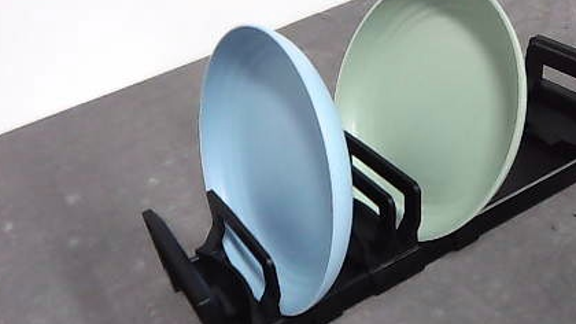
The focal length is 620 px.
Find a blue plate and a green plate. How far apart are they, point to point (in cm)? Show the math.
Blue plate: at (274, 157), depth: about 44.7 cm
Green plate: at (429, 92), depth: about 48.7 cm
Offset across the image: about 13.1 cm
Depth offset = 48.7 - 44.7 = 4.0 cm
Straight-line distance = sqrt(offset across the image^2 + depth offset^2) = sqrt(13.1^2 + 4.0^2) = 13.7 cm
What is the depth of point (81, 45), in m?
0.747
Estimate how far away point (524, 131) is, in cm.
57.4
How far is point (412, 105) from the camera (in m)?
0.502
